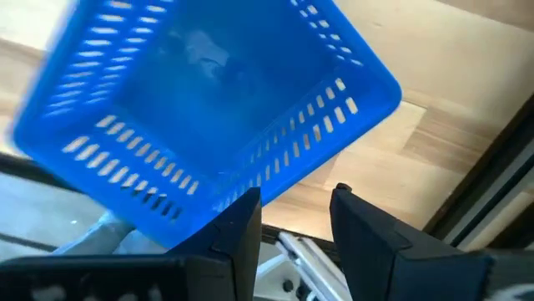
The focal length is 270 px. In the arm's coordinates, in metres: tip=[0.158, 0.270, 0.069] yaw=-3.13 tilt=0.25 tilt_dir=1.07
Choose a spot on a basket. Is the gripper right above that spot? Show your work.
Basket: pixel (201, 96)
Spot straight below the gripper: (300, 166)
Offset right in the picture ~ -0.065 m
Offset up in the picture ~ 0.012 m
Picture right, in the arm's axes = (cos(yaw), sin(yaw)) = (cos(-3.13), sin(-3.13)) = (-1.000, -0.012)
Picture up, in the arm's axes = (-sin(yaw), cos(yaw)) = (0.012, -1.000)
Move = offset right * picture right + offset up * picture up = -0.065 * (-1.000, -0.012) + 0.012 * (0.012, -1.000) = (0.065, -0.011) m
Target = tip + move = (0.158, 0.270) + (0.065, -0.011) = (0.223, 0.259) m
Distance to move = sqrt(0.065**2 + (-0.011)**2) = 0.066 m
Lined up (within 0.02 m)? 0.066 >= 0.02, so no
